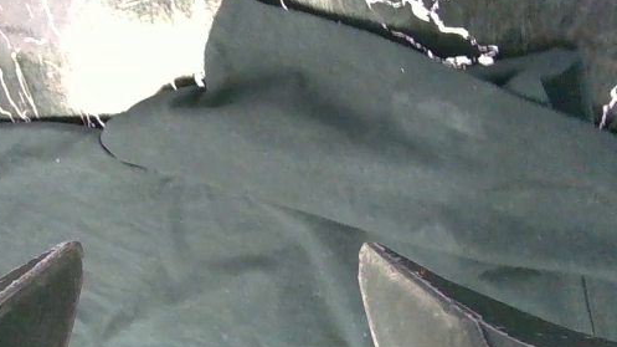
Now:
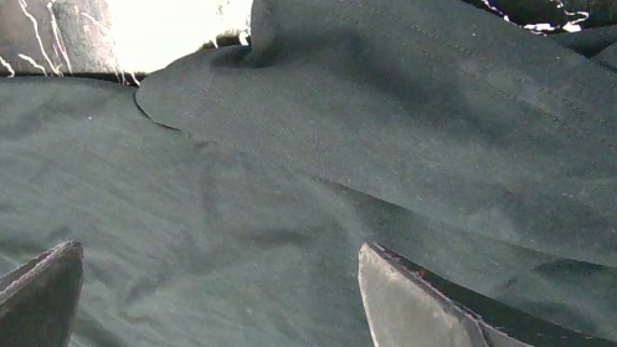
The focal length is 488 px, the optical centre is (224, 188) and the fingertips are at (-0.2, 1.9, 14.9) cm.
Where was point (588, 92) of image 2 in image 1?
[503, 116]
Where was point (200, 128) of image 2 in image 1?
[164, 165]
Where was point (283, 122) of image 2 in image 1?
[240, 155]
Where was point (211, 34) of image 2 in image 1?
[168, 78]
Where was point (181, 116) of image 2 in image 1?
[145, 154]
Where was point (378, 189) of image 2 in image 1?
[331, 212]
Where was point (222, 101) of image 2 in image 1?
[183, 138]
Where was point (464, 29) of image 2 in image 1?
[394, 65]
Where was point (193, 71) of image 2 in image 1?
[153, 112]
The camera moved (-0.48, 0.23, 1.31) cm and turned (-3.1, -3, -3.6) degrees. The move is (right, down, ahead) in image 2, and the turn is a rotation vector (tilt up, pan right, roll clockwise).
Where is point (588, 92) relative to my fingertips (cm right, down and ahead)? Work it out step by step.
Same point in image 1: (503, 116)
Lens distortion: small
With the camera's turn undone = (503, 116) rotated by (3.1, 3, 3.6) degrees = (546, 105)
Disparity in x = 546 - 588 = -42 px
Pixels from centre = 546 - 224 = 322 px
Depth = (focal length * move right - pixels from centre * move ahead) / disparity = (488 * (-0.48) - 322 * 1.31) / (-42) = (-234.24 - 421.82) / (-42) = -656.06 / (-42) = 15.6 cm
Right of the camera ≈ 11.8 cm
Down from the camera ≈ -3.1 cm
Offset = (right, down, depth) - fingertips = (11.8, -3.1, 15.6) - (-0.2, 1.9, 14.9) = (12.0, -5.0, 0.7) cm
Between the fingers? no
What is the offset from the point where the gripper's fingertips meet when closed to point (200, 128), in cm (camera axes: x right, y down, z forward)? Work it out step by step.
Same point in image 1: (164, 165)
Lens distortion: small
With the camera's turn undone = (164, 165) rotated by (3.1, 3, 3.6) degrees = (192, 136)
Disparity in x = 192 - 200 = -8 px, too small to triangulate
Depth ≈ 22.8 cm
Right of the camera = (x - centre x) * depth / focal length = (200 - 224) * 22.8 / 488 = -1.1 cm
Down from the camera = (y - centre y) * depth / focal length = (128 - 188) * 22.8 / 488 = -2.8 cm
Offset = (right, down, depth) - fingertips = (-1.1, -2.8, 22.8) - (-0.2, 1.9, 14.9) = (-0.9, -4.7, 7.9) cm
Between the fingers? no
